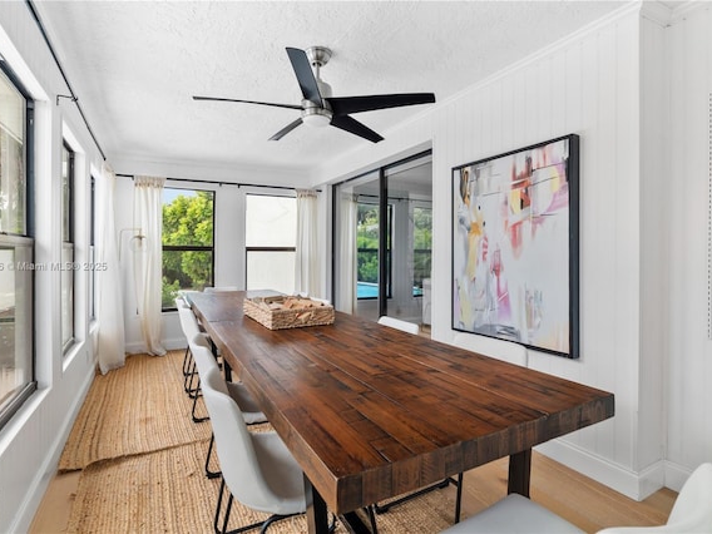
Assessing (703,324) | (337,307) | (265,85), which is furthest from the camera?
(337,307)

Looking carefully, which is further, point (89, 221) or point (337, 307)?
point (337, 307)

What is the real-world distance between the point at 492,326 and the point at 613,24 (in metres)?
1.87

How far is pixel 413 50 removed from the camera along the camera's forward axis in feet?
8.15

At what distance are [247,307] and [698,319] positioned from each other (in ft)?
7.96

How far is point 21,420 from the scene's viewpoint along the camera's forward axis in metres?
1.81

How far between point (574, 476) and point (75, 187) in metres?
4.22

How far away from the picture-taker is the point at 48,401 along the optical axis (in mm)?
2199

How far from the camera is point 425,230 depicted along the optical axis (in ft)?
13.1

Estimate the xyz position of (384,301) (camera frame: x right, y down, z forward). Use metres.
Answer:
(0.34, 0.42, 4.81)

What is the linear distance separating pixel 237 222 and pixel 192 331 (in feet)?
12.5

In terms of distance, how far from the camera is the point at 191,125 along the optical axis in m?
3.83

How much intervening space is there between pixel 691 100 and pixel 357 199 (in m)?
3.68

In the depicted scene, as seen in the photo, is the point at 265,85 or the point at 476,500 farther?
the point at 265,85

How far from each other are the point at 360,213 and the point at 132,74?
3.06 m

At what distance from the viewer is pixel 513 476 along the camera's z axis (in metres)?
1.42

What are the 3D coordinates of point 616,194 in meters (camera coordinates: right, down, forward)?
(1.39, -0.39, 2.16)

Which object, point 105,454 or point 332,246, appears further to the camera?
point 332,246

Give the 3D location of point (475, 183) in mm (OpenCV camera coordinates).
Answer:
(875, -612, 2937)

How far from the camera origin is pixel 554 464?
2.44 meters

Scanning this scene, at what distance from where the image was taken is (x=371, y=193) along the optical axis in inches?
196

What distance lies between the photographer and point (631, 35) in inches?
81.6

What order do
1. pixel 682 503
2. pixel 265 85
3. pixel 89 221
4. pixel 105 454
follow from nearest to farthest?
pixel 682 503 → pixel 105 454 → pixel 265 85 → pixel 89 221
